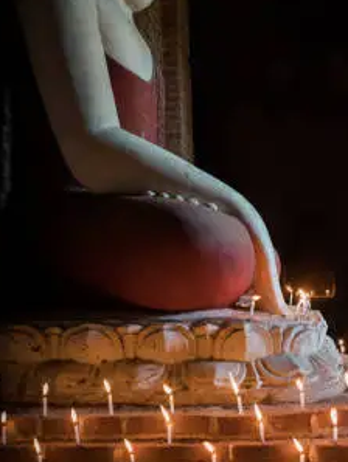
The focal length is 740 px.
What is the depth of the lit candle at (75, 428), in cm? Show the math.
Opposite edges: (73, 407), (78, 444)
Actual size ~ 11.7 cm
Size in the image = sqrt((78 - 73)**2 + (444 - 407)**2) = 37 px
Distance from the camera = focal length * actual size / size in the image = 740 * 11.7 / 37 = 234.0 cm
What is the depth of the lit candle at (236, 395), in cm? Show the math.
Opposite edges: (231, 372), (242, 413)
Actual size ~ 14.0 cm
Size in the image = sqrt((242 - 231)**2 + (413 - 372)**2) = 42 px
Distance from the camera = focal length * actual size / size in the image = 740 * 14.0 / 42 = 246.7 cm
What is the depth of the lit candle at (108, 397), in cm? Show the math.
Opposite edges: (106, 378), (112, 415)
Actual size ~ 12.5 cm
Size in the image = sqrt((112 - 106)**2 + (415 - 378)**2) = 37 px
Distance from the camera = focal length * actual size / size in the image = 740 * 12.5 / 37 = 250.0 cm
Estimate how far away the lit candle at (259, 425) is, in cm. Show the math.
Opposite edges: (256, 403), (263, 441)
Actual size ~ 12.1 cm
Size in the image = sqrt((263 - 256)**2 + (441 - 403)**2) = 39 px
Distance from the camera = focal length * actual size / size in the image = 740 * 12.1 / 39 = 229.6 cm
